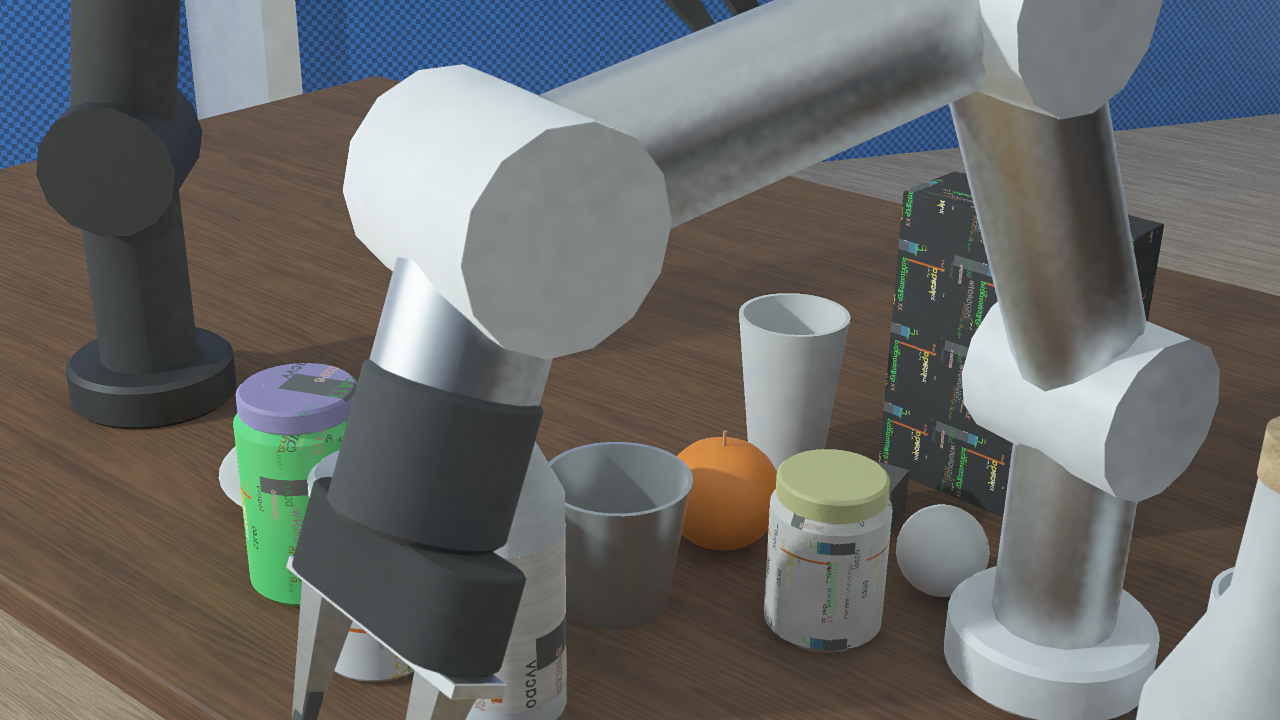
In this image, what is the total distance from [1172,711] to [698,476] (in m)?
0.46

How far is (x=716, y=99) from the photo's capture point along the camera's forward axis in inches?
22.86

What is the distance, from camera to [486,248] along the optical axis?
0.53 metres

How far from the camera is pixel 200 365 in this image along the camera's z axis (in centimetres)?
115.5

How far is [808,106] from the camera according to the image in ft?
1.95

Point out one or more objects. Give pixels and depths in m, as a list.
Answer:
- cup [791,370]: 1.046 m
- jar [827,550]: 0.855 m

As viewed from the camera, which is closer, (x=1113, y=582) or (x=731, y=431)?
(x=1113, y=582)

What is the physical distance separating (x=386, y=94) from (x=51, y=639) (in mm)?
512

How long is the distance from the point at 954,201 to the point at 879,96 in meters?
0.40

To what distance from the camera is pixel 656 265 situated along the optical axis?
576 millimetres

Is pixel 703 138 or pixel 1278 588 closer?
pixel 1278 588

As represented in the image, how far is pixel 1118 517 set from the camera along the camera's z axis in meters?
0.81

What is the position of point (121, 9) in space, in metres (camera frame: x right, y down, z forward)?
(-0.351, -0.237, 1.027)

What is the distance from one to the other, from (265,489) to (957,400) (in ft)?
1.51

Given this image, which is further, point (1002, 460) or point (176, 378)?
point (176, 378)

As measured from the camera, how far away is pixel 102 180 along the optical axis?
1.06 meters

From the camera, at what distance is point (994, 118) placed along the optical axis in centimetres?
67.2

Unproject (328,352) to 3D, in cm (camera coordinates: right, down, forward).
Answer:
(-25.9, -0.6, 126.3)
